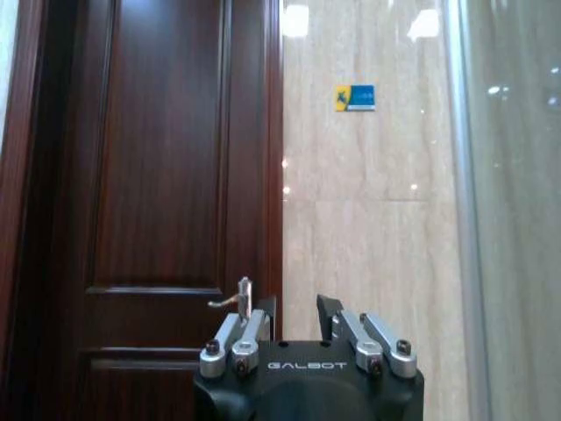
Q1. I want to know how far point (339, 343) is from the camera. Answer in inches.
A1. 5.7

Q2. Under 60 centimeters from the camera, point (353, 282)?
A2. no

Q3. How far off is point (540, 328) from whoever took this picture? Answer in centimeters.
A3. 72.6

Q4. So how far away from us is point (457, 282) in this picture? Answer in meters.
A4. 0.783

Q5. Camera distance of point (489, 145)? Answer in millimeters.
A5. 809

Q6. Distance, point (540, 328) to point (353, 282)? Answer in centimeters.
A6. 47.9

